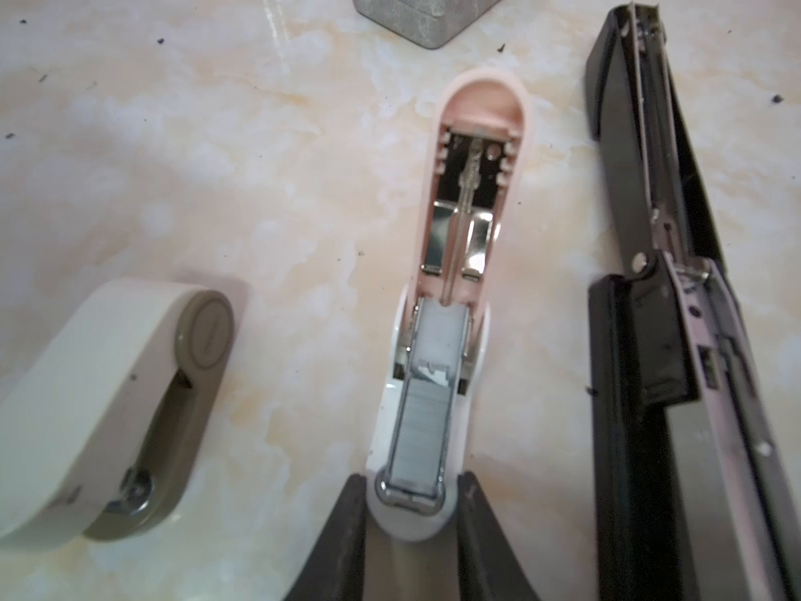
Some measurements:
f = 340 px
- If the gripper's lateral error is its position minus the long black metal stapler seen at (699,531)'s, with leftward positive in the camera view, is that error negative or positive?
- Positive.
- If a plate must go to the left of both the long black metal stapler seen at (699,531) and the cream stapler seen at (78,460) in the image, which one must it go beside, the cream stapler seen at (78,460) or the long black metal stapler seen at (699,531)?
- The cream stapler.
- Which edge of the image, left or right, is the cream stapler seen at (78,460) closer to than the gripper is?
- Left.
